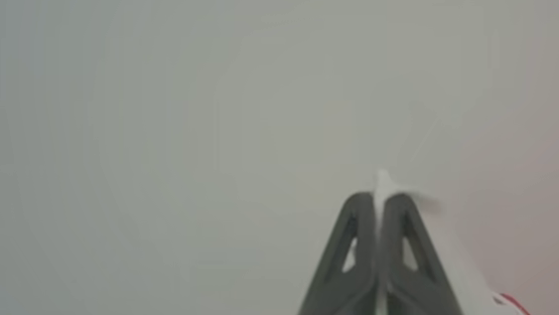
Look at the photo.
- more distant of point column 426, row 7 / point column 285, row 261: point column 285, row 261
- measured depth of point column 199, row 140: 19.7cm
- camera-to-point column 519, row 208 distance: 20.8cm
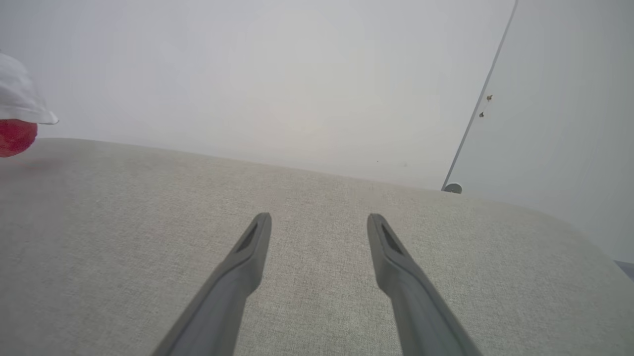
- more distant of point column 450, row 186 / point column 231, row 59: point column 450, row 186
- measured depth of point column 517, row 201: 62.0cm
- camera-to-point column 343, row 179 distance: 38.9cm
